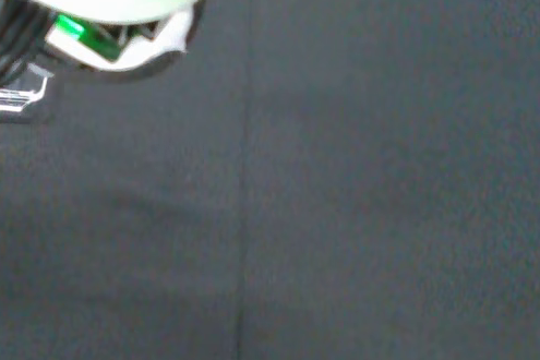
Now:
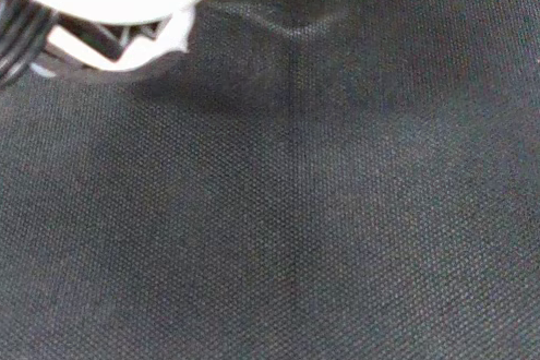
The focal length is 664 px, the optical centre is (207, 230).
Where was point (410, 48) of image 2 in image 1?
[295, 318]
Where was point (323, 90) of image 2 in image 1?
[254, 337]
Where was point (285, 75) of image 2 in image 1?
[236, 327]
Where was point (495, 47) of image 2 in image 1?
[333, 321]
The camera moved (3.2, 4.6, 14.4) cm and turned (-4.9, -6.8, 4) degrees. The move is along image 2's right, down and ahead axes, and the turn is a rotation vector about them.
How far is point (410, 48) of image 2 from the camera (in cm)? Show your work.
Match in image 1: (295, 318)
Lens distortion: small
With the camera's turn undone = (295, 318) rotated by (4.9, 6.8, -4) degrees = (380, 253)
Parallax in y = 253 - 48 = 205 px
Pixels from centre = 253 - 230 = 23 px
Depth = (focal length × move down - pixels from centre × move ahead) / parallax = (664 × 4.6 - 23 × 14.4) / 205 = (3054.4 - 331.2) / 205 = 2723.2 / 205 = 13.3 cm
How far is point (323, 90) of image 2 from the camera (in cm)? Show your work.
Match in image 1: (254, 337)
Lens distortion: small
With the camera's turn undone = (254, 337) rotated by (4.9, 6.8, -4) degrees = (339, 274)
Parallax in y = 274 - 90 = 184 px
Pixels from centre = 274 - 230 = 44 px
Depth = (focal length × move down - pixels from centre × move ahead) / parallax = (664 × 4.6 - 44 × 14.4) / 184 = (3054.4 - 633.6) / 184 = 2420.8 / 184 = 13.2 cm
